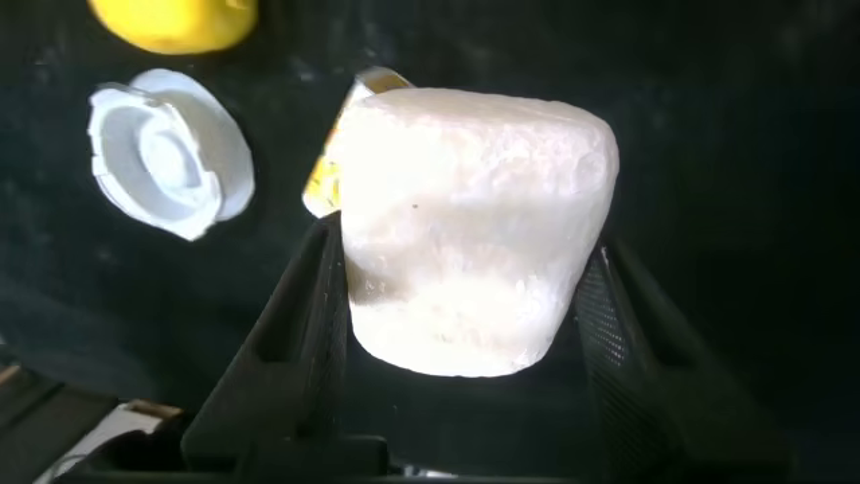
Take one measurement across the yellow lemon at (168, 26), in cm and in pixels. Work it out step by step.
Actual size ≈ 7.0 cm
Opposite edges: (106, 26), (251, 26)
Apparent size = 251 - 106 = 145 px
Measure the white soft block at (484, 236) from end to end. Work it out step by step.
Actual size ≈ 6.2 cm
Opposite edges: (341, 220), (591, 249)
Apparent size = sqrt((591 - 341)^2 + (249 - 220)^2) = 252 px
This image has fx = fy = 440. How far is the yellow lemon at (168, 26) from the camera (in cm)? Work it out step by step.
Distance from the camera = focal length * actual size / apparent size = 440 * 7.0 / 145 = 21.2 cm
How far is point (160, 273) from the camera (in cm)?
37.5
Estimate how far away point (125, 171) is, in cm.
29.5
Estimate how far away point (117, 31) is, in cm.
21.5
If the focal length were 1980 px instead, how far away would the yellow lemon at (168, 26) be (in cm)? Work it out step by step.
Distance from the camera = focal length * actual size / apparent size = 1980 * 7.0 / 145 = 95.6 cm
